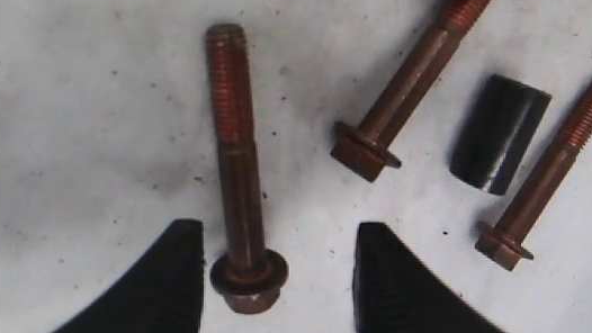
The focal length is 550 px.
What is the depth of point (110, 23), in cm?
11.4
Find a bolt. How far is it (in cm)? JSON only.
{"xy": [238, 160], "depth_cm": 13.0}
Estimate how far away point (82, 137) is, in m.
0.12
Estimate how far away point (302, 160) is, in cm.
14.9
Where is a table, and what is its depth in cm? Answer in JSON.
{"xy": [46, 24], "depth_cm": 10.9}
